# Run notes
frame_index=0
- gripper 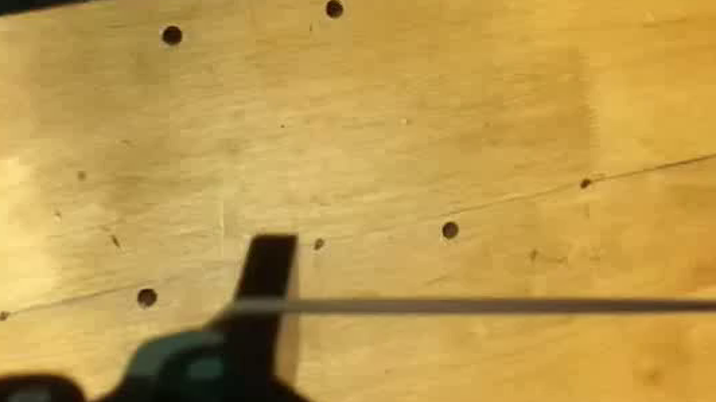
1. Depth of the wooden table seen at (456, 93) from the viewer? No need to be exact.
About 0.50m.
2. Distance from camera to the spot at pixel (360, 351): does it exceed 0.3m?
Yes.
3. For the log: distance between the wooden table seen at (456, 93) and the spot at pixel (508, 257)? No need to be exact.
About 0.09m.
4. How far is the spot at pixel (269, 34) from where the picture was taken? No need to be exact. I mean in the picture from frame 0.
About 0.48m.
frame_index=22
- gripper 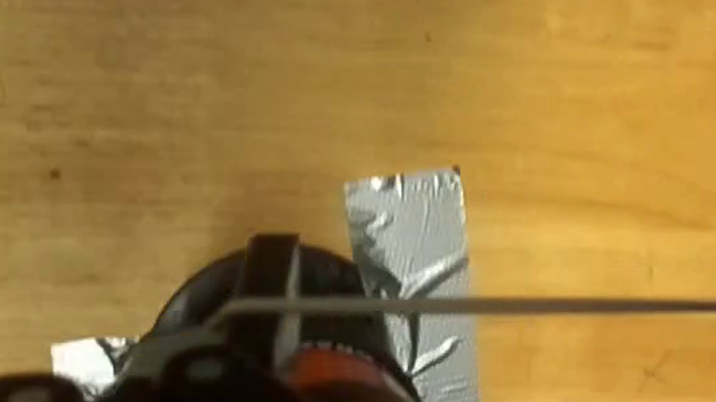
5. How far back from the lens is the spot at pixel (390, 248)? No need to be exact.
About 0.39m.
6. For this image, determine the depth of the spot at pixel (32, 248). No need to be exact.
About 0.36m.
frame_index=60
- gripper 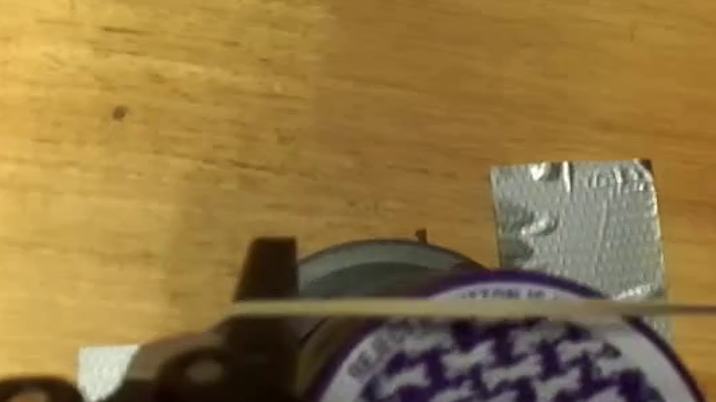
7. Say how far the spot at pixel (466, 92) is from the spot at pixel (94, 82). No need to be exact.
About 0.11m.
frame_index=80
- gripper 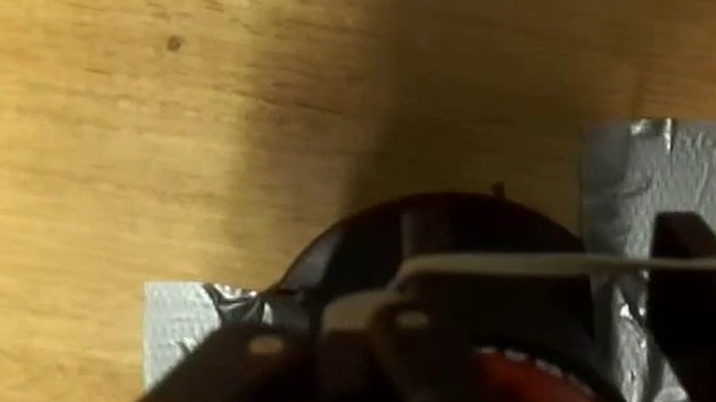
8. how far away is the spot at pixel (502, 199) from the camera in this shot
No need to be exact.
About 0.26m.
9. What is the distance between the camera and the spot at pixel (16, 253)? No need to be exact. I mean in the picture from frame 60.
About 0.27m.
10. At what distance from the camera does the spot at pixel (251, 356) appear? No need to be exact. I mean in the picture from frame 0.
About 0.12m.
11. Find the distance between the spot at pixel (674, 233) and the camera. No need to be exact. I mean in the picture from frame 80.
About 0.16m.
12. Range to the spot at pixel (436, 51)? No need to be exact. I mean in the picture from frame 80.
About 0.25m.
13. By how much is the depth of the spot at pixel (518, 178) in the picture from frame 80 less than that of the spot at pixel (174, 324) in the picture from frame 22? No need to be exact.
0.12m.
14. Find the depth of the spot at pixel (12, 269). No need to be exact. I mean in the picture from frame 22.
About 0.36m.
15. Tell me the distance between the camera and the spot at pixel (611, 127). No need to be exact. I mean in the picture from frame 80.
About 0.25m.
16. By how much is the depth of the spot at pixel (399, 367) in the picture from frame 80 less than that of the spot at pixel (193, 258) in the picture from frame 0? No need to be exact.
0.38m.
